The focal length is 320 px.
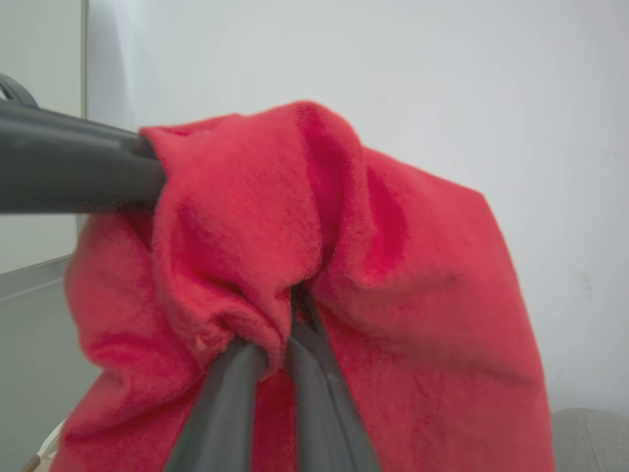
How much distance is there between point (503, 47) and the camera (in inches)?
19.06

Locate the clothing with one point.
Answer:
[387, 275]

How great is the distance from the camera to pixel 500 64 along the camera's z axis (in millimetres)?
490

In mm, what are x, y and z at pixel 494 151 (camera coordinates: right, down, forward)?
(268, -126, 516)

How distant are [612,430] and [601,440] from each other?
0.020 m

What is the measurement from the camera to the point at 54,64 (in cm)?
62.7

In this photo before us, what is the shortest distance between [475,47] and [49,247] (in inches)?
37.57

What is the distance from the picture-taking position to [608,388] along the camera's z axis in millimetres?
512

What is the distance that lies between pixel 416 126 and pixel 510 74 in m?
0.139

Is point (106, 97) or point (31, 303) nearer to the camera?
point (31, 303)

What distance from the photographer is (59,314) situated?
2.414ft

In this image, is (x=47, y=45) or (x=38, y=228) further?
(x=38, y=228)

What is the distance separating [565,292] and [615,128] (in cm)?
23.6

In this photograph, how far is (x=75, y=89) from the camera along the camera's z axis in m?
0.686

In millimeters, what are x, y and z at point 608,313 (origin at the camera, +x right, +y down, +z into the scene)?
(436, 115, 493)

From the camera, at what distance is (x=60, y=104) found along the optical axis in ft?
2.118

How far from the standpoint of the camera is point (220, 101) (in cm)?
70.9
